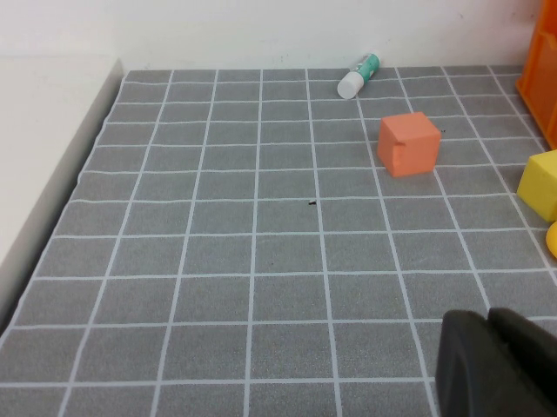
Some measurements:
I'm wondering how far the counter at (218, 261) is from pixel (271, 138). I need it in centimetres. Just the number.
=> 16.0
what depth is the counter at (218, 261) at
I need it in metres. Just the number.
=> 0.364
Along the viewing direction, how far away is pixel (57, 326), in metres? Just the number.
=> 0.326
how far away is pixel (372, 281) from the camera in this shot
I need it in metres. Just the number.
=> 0.348
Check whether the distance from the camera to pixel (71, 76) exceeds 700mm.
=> No.
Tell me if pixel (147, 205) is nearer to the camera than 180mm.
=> No.
